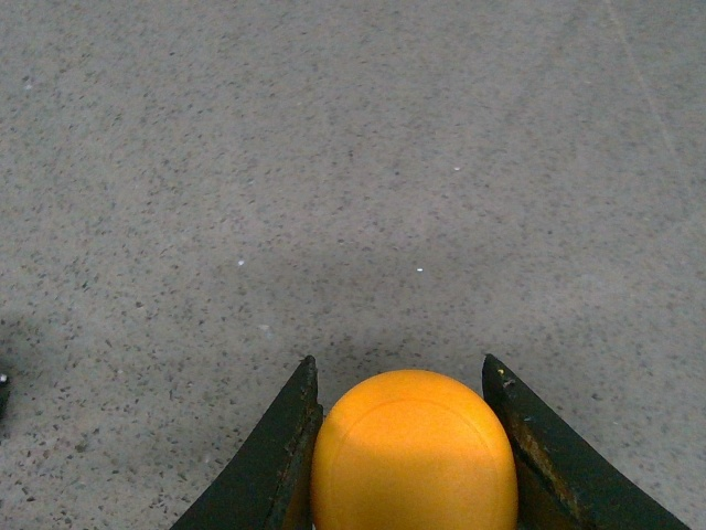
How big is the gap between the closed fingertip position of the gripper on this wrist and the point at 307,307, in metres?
0.115

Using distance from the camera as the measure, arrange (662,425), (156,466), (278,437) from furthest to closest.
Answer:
(662,425) > (156,466) > (278,437)

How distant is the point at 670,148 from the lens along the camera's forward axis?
28.5 cm

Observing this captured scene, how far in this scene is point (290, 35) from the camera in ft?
0.938

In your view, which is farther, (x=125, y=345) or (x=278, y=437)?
(x=125, y=345)

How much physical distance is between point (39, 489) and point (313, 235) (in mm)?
156

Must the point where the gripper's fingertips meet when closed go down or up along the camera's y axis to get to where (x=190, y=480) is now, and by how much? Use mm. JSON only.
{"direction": "down", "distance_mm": 63}

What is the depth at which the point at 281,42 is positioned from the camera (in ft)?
0.925

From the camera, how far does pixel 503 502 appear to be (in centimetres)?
7.3

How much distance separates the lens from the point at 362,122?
0.264 metres

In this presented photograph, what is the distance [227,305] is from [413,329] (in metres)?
0.089

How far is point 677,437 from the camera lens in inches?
8.05

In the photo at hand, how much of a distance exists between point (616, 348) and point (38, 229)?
29.0 cm

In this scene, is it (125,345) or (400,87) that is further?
(400,87)

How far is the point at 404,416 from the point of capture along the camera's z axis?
0.256ft

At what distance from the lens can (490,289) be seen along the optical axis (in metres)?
0.226

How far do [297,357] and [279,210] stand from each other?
0.257 feet

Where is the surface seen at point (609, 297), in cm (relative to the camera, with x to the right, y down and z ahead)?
(13.6, 1.4, 23.1)

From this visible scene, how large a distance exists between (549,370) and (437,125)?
156 millimetres

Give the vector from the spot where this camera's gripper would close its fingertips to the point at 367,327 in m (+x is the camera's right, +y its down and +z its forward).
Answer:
(-0.002, 0.005, 0.110)

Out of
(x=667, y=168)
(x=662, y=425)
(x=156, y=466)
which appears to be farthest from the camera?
(x=667, y=168)

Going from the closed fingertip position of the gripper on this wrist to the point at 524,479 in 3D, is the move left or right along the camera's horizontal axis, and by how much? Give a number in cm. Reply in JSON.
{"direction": "right", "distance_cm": 2.0}

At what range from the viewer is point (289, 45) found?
282 millimetres

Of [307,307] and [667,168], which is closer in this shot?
[307,307]

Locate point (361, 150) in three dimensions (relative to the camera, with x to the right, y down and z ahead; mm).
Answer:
(5, -70, 255)

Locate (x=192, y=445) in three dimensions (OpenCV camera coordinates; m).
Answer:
(-0.067, 0.072, 0.182)
